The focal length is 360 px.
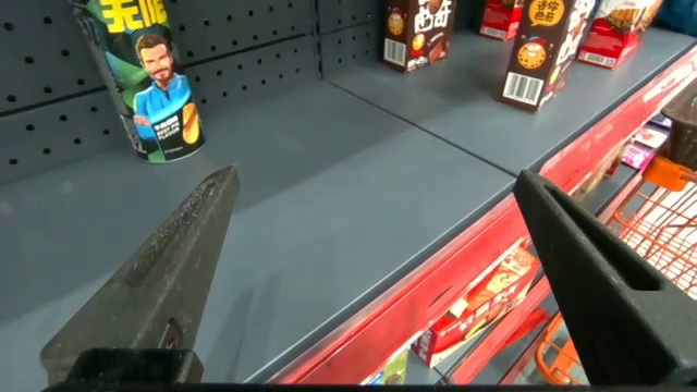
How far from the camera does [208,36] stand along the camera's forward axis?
0.434 meters

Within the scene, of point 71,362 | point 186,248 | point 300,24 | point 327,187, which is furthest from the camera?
point 300,24

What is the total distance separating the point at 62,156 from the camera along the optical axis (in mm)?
383

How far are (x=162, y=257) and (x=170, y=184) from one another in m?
0.307

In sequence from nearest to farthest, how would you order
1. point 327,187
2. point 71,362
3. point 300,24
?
1. point 71,362
2. point 327,187
3. point 300,24

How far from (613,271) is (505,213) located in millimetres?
276

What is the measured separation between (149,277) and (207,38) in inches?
17.11

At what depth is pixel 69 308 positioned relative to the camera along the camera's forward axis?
25.5 centimetres

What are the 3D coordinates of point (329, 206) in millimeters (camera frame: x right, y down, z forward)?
(-17, 5, 323)

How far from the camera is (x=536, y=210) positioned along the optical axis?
11.2cm

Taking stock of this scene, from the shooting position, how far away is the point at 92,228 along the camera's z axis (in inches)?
12.43

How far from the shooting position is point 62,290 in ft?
0.877

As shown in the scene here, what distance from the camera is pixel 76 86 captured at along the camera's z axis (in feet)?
1.208

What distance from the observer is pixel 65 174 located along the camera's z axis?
0.365 m

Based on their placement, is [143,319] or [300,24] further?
[300,24]

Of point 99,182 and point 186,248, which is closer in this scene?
point 186,248

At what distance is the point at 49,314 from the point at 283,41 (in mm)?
411

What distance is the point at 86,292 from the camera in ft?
0.873

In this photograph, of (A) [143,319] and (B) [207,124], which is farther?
(B) [207,124]

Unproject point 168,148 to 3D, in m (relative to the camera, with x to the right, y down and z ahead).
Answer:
(-0.194, -0.057, 0.381)

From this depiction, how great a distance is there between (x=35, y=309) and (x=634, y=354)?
342 mm

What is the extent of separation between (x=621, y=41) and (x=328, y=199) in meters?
0.531

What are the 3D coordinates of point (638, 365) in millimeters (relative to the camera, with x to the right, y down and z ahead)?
(59, 33, 71)
